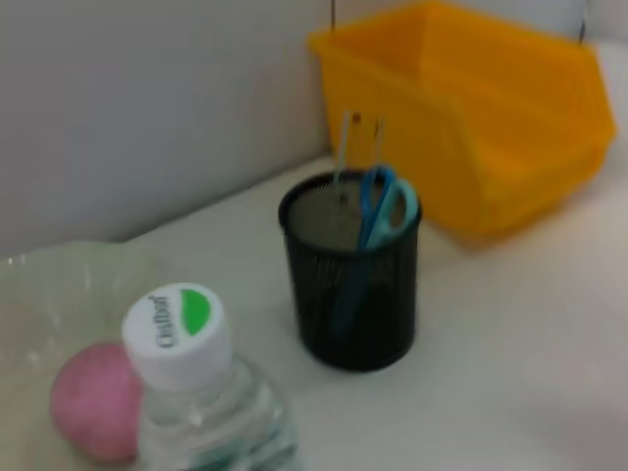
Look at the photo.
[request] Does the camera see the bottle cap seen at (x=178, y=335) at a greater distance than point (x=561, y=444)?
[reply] no
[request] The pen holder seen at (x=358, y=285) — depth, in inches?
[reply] Estimated at 13.1 in.
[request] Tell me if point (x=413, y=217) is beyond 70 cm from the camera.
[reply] no
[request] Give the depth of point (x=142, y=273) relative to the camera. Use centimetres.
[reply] Around 42.5 cm.
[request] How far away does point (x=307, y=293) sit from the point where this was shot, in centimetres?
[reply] Roughly 34.8 cm.
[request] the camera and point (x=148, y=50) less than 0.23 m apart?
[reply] no
